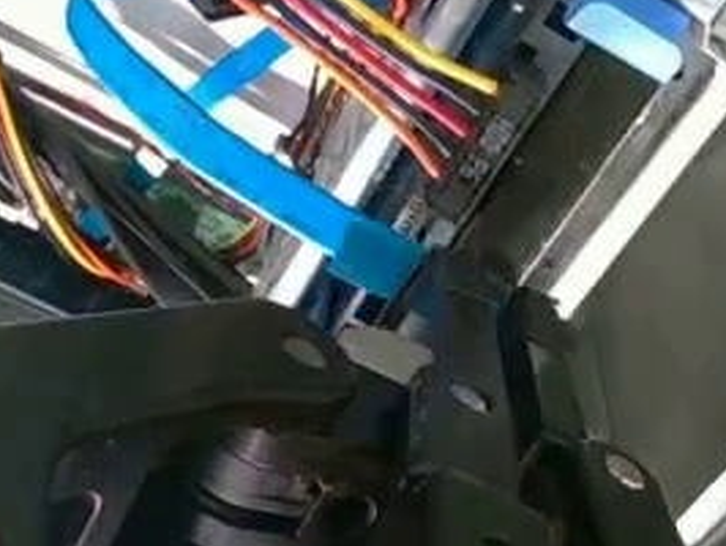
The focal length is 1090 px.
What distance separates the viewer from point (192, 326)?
111 mm

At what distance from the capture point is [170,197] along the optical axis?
0.287 meters

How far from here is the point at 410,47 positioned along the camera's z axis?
156 mm

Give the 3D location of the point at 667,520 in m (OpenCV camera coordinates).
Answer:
(0.034, 0.028, 0.119)

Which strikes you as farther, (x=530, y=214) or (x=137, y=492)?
(x=530, y=214)

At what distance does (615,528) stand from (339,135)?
0.376ft

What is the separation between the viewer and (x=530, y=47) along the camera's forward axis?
16.2 cm

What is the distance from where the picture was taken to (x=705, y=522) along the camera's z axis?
182mm

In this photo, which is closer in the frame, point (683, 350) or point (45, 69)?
point (683, 350)

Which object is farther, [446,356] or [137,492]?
[446,356]

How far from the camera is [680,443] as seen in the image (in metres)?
0.212

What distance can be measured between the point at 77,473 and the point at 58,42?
0.254 metres

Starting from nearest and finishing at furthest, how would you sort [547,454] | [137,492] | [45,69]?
[137,492]
[547,454]
[45,69]

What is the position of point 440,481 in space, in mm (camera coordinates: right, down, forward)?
(7, 19, 99)

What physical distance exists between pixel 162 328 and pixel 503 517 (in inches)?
1.52

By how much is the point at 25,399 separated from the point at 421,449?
0.126 feet

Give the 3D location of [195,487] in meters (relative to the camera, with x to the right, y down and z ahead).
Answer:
(-0.017, 0.022, 0.111)

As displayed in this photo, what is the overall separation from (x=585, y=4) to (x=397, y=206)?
0.047 meters

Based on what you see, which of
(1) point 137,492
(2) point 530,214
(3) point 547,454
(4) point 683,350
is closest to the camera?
(1) point 137,492

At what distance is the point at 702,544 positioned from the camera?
18.3 centimetres

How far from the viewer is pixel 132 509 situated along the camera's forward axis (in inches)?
4.20

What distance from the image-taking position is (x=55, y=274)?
1.054 ft

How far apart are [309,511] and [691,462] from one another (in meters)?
0.107
